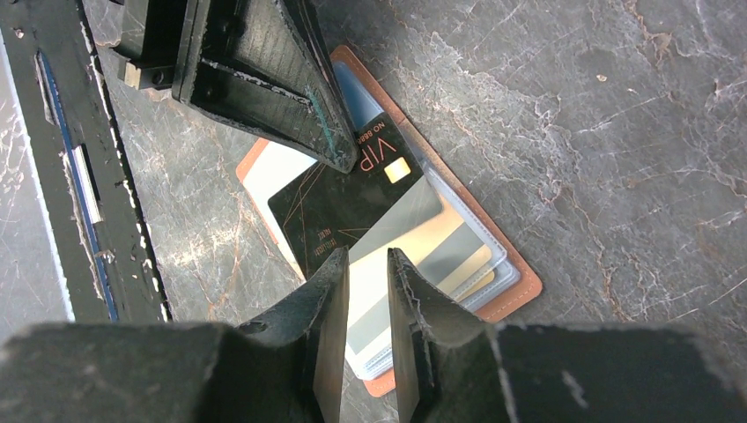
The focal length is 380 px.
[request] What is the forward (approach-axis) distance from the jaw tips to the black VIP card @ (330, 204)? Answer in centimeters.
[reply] approx. 4.4 cm
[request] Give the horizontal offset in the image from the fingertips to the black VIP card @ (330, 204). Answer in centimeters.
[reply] left: 1.9 cm
